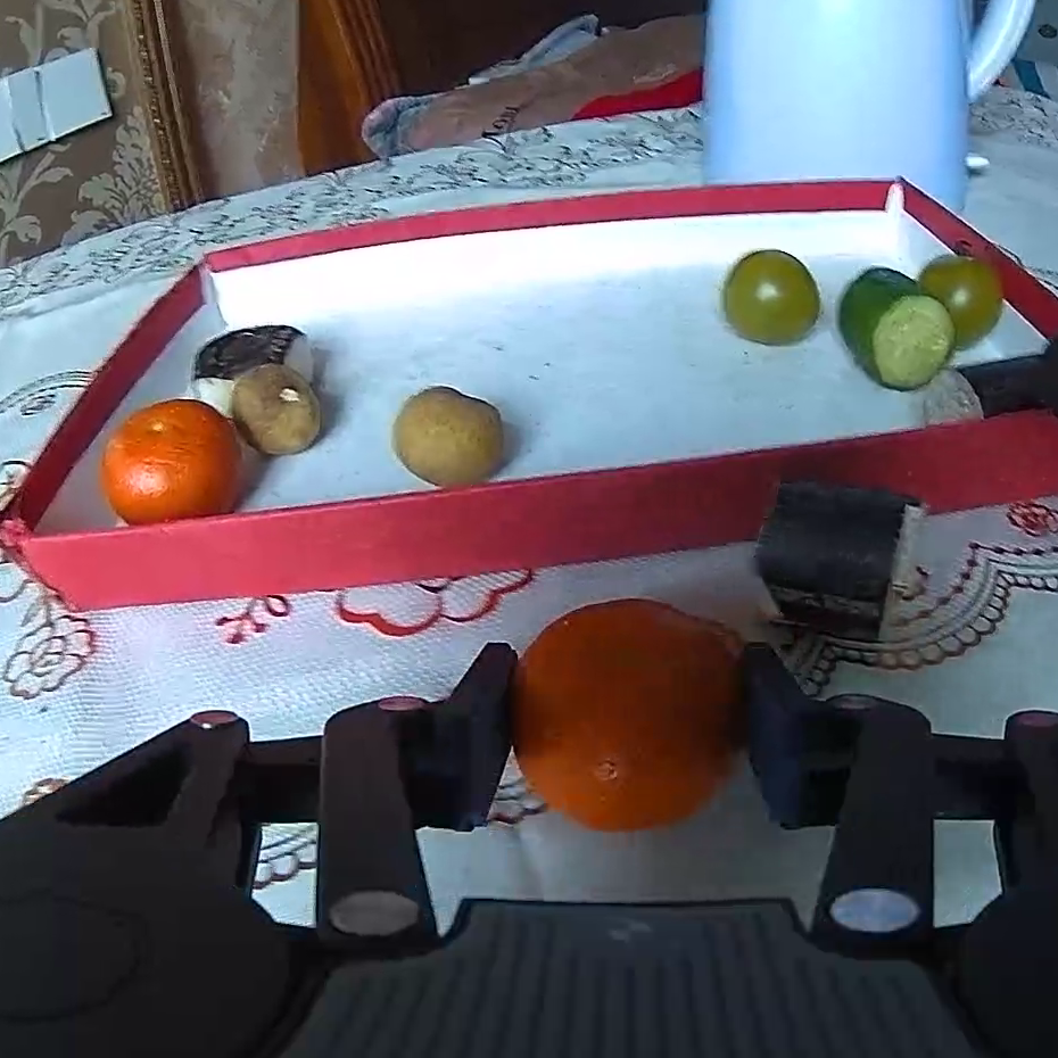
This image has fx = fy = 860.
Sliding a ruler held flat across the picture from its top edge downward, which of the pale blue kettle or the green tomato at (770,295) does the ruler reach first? the pale blue kettle
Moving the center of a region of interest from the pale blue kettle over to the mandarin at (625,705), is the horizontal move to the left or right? left
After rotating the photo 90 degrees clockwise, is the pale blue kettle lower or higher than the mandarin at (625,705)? lower
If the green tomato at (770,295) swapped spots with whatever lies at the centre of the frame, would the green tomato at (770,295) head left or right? left
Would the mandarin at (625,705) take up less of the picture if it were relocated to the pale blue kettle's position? yes
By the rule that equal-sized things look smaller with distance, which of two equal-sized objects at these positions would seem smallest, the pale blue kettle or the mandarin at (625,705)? the pale blue kettle
